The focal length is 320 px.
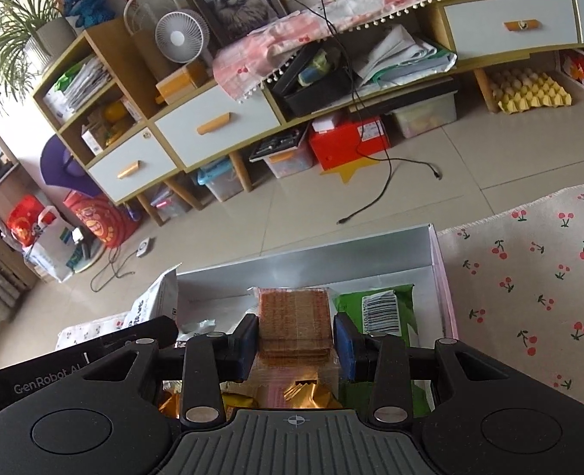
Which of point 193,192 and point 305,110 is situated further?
point 193,192

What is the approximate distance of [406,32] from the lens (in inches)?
28.14

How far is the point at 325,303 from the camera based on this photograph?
0.132 m

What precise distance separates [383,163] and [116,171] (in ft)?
2.991

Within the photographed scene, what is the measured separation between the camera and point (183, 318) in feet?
0.974

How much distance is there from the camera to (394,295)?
178 millimetres

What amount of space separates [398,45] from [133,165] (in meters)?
0.921

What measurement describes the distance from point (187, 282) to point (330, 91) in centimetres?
69.4

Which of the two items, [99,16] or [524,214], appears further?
[99,16]

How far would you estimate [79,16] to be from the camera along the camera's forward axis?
0.757 m

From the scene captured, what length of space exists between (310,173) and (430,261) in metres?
0.817

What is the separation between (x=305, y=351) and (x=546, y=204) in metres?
0.236

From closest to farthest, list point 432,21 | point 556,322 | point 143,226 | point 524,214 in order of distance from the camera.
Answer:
point 556,322, point 524,214, point 432,21, point 143,226

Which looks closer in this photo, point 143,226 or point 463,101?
point 463,101

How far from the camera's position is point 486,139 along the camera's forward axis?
0.750m

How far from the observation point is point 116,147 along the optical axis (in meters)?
0.963

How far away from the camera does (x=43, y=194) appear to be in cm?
145.6

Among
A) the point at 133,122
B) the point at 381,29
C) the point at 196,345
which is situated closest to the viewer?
the point at 196,345

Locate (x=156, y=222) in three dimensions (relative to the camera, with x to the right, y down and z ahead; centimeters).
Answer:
(-55.4, -6.4, 124.1)

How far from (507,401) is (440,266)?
136 millimetres

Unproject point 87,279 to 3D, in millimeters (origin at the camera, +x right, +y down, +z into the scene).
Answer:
(-983, 199, 1311)

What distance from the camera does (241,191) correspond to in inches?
44.50

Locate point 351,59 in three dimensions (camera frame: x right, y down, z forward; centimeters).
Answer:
(17.1, -51.6, 82.2)
